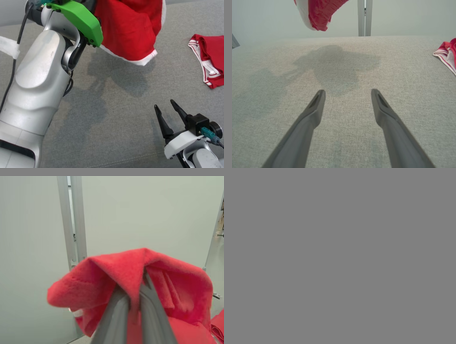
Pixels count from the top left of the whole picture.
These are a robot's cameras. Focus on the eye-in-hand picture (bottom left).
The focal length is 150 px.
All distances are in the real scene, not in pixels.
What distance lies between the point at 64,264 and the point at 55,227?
5.77 inches

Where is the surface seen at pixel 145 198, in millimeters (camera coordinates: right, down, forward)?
(155, -286, 657)

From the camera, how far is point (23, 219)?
48.6 cm

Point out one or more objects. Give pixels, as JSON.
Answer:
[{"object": "garment", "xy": [117, 276]}]

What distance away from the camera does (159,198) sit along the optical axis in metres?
0.690

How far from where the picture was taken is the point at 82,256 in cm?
61.7

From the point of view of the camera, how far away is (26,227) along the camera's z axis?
0.496m

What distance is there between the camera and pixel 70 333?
2.355 feet

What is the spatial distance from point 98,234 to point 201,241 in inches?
31.81

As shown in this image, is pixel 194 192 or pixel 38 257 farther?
pixel 194 192

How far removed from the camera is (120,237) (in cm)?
66.6

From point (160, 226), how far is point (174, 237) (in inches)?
5.60

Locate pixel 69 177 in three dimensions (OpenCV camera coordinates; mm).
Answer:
(-142, -277, 503)

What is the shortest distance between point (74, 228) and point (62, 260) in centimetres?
13.4

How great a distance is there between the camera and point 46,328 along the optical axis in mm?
646

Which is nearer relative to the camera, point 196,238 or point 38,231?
point 38,231

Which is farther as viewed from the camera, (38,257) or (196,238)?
(196,238)

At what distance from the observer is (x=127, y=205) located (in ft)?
2.061
